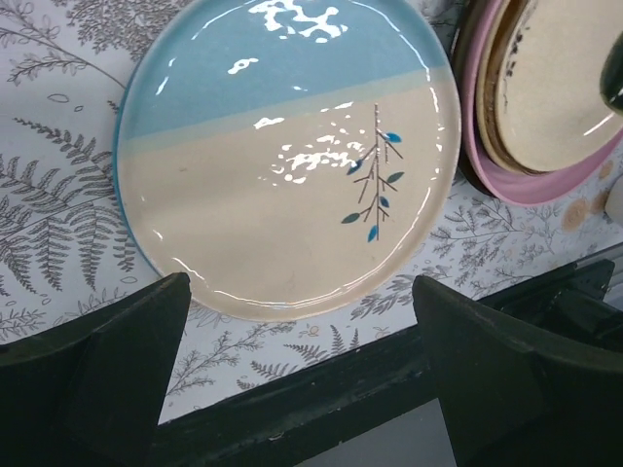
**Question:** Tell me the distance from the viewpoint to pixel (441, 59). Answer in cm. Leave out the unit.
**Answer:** 22.5

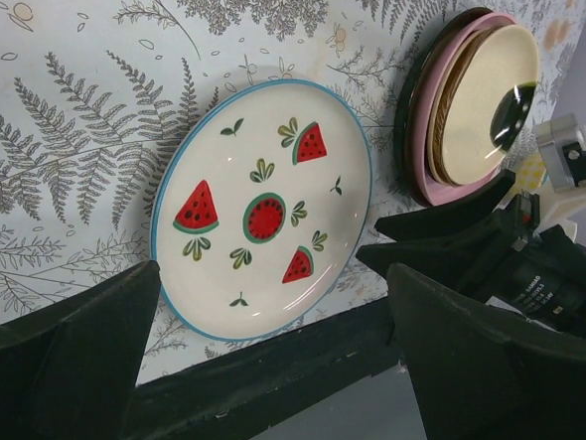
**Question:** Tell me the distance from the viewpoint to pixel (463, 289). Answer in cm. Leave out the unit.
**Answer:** 28.4

